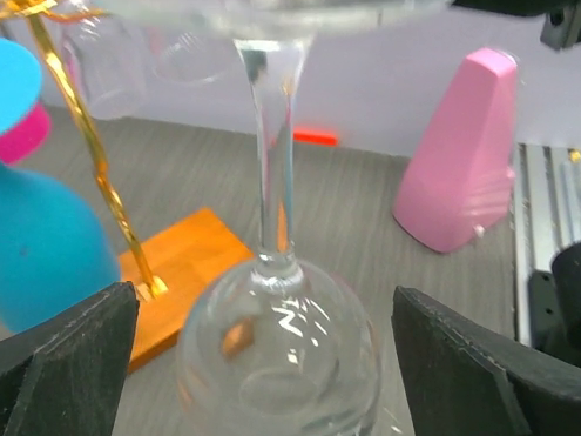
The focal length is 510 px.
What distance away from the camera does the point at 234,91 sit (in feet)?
2.27

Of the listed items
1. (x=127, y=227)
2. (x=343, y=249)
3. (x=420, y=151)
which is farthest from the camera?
(x=343, y=249)

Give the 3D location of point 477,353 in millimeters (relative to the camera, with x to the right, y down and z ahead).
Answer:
(35, 25, 94)

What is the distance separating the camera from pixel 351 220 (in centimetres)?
59.6

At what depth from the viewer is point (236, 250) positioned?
541 millimetres

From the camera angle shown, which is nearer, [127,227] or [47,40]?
[47,40]

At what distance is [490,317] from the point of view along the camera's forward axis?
503 mm

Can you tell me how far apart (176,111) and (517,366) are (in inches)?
27.66

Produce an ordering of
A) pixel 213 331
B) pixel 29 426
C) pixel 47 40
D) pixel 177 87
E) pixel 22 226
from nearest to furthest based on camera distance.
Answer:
pixel 29 426
pixel 213 331
pixel 22 226
pixel 47 40
pixel 177 87

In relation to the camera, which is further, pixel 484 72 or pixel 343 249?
pixel 343 249

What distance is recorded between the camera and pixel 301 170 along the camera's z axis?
25.75 inches

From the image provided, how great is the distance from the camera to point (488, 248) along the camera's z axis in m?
0.56

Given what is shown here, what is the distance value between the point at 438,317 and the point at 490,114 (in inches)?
15.24

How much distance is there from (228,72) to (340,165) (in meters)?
0.20

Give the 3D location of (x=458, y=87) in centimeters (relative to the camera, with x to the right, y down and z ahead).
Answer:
(15.2, -11.8, 47.0)

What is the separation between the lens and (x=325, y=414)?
5.60 inches

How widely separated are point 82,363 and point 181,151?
604 millimetres

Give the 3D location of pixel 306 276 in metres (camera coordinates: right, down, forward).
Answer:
(0.005, 0.017, 0.147)

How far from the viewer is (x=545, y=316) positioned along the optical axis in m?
0.49

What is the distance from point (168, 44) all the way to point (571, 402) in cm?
68.4

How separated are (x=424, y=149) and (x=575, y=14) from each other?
0.37 meters

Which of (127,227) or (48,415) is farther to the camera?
(127,227)

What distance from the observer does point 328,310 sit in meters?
0.15
